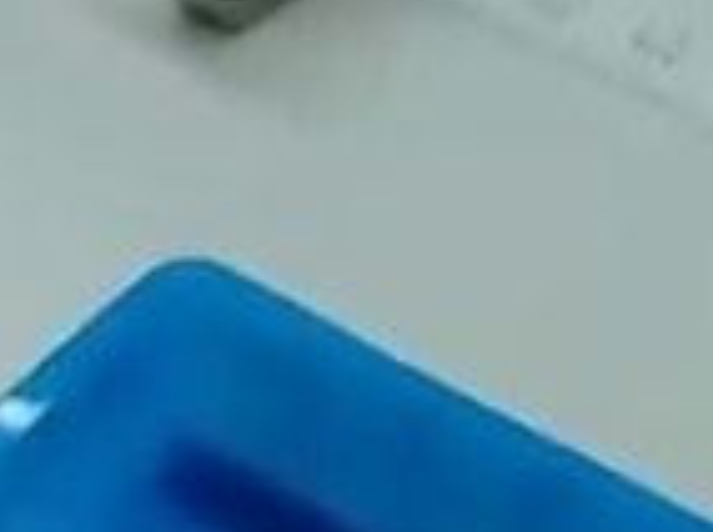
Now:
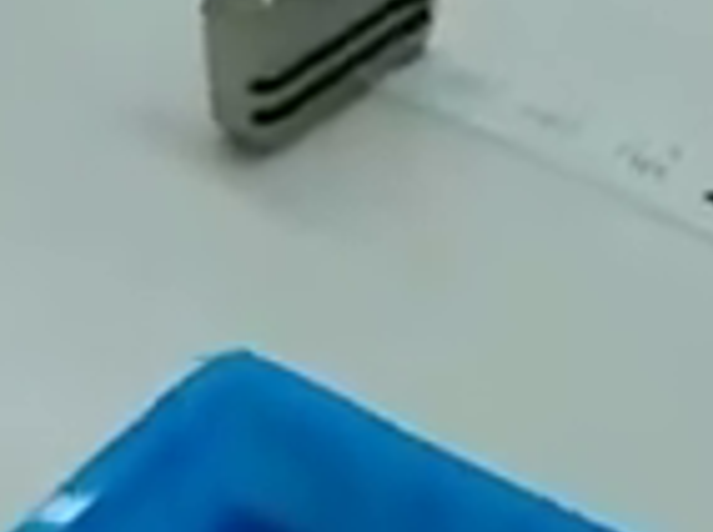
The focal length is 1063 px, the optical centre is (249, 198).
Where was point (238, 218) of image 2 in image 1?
[199, 101]
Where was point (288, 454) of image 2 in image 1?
[254, 379]
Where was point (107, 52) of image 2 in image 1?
out of view
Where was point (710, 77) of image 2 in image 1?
out of view
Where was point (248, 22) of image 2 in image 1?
out of view
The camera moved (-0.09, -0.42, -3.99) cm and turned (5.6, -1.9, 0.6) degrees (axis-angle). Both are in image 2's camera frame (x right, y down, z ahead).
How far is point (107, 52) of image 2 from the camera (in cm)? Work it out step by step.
In image 1: out of view, so can't triangulate
Estimated depth ≈ 45.7 cm
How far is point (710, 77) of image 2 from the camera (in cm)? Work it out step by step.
In image 1: out of view, so can't triangulate
Estimated depth ≈ 43.2 cm
